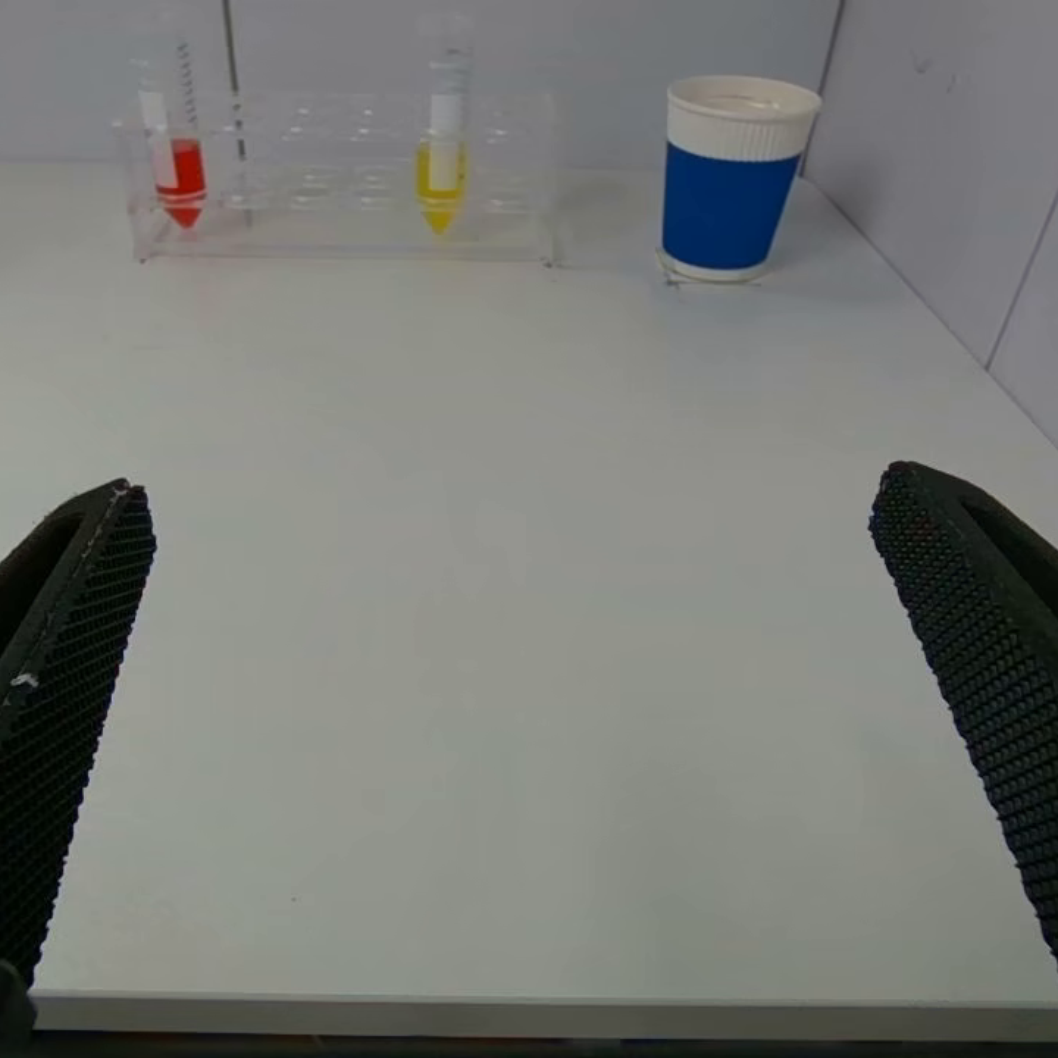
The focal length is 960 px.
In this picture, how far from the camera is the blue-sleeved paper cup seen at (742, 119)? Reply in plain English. In camera coordinates, the blue-sleeved paper cup seen at (742, 119) has a depth of 45.9cm.
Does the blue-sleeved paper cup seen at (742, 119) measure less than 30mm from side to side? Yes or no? No
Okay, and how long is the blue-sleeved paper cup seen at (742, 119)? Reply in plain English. In the real world, the longest dimension of the blue-sleeved paper cup seen at (742, 119) is about 10.8cm.
